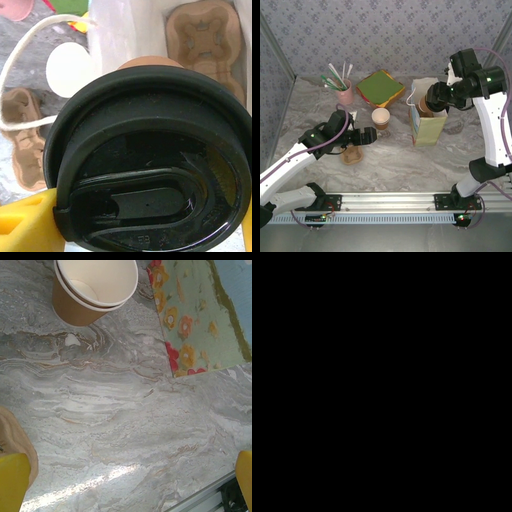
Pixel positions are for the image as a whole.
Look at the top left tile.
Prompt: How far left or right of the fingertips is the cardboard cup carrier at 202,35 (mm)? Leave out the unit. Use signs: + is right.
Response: +81

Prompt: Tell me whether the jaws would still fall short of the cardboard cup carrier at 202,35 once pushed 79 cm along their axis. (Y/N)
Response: N

